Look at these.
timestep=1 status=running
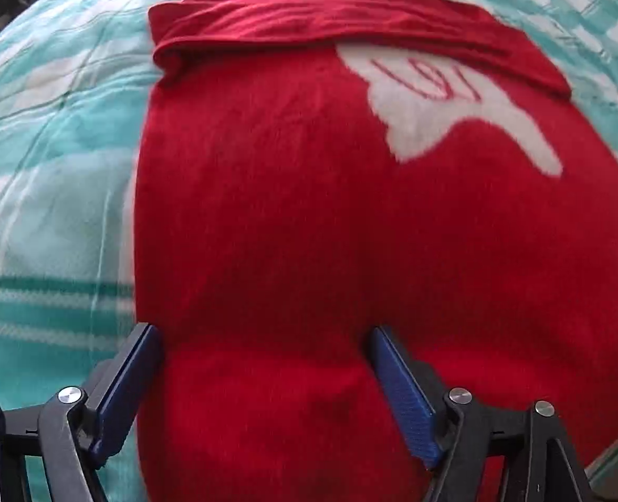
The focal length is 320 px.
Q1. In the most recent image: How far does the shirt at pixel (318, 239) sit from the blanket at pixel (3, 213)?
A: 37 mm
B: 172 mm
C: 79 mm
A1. B: 172 mm

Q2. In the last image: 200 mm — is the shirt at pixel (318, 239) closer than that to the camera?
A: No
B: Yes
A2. B: Yes

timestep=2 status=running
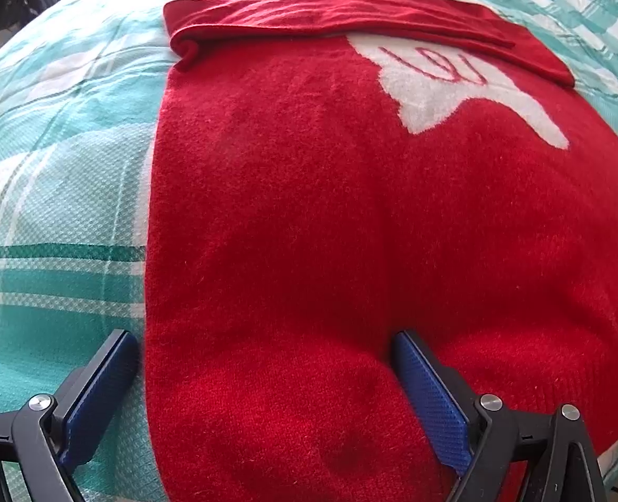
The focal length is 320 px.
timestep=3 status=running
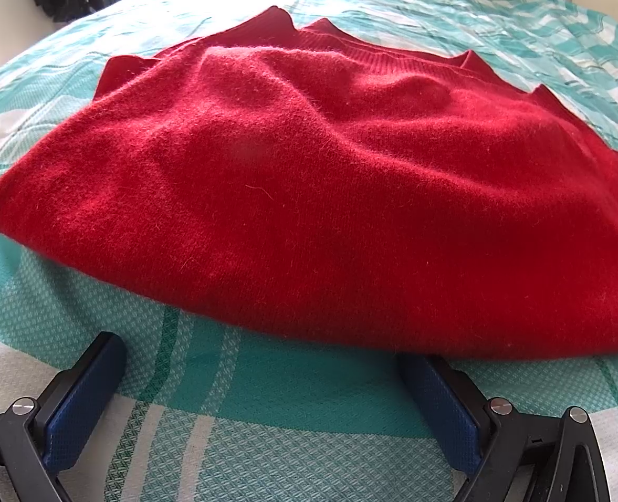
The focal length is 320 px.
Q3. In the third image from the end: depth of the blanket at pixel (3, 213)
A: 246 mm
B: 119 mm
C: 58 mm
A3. B: 119 mm

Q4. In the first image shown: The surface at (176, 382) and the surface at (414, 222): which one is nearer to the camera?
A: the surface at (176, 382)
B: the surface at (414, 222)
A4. A: the surface at (176, 382)

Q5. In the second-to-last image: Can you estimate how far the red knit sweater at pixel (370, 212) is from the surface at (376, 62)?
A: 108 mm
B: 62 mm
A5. A: 108 mm

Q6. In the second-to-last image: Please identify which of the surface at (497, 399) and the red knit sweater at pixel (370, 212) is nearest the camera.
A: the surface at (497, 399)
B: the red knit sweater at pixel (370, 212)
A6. A: the surface at (497, 399)

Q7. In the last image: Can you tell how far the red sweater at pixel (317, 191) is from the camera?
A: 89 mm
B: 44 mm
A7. A: 89 mm

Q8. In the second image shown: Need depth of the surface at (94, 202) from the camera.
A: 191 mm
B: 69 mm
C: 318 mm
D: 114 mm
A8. D: 114 mm

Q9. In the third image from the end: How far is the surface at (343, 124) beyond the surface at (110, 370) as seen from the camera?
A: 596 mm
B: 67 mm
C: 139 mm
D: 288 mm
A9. B: 67 mm

